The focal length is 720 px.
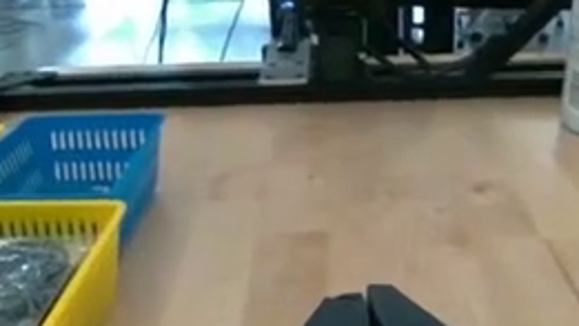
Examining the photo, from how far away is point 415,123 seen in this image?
660 millimetres

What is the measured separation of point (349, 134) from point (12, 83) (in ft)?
1.29

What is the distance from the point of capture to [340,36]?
0.73 m

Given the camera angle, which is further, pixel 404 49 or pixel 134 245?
pixel 404 49

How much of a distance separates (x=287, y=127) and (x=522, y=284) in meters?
0.31

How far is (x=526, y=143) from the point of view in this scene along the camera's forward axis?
607mm

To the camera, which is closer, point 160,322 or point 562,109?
point 160,322

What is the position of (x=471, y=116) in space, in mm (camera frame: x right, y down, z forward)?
(170, -43, 671)

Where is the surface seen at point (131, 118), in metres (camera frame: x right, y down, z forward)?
(-0.122, -0.034, 0.560)

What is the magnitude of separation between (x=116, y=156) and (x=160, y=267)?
144 millimetres

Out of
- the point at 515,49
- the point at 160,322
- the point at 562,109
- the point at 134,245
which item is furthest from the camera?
the point at 515,49

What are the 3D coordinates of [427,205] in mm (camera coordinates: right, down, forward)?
(98, 30, 513)

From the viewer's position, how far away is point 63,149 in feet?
1.88

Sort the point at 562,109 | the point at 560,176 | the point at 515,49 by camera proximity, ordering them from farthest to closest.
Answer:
the point at 515,49 > the point at 562,109 > the point at 560,176

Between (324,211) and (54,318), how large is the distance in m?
0.24

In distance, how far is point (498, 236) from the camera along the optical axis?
468 mm

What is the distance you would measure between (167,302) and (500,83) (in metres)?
0.45

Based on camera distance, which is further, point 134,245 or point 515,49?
point 515,49

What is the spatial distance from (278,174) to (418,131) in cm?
14.5

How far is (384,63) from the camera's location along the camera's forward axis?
2.416ft

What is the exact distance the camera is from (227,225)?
501mm

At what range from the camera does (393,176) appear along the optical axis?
1.837 feet

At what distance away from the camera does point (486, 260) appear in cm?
43.9
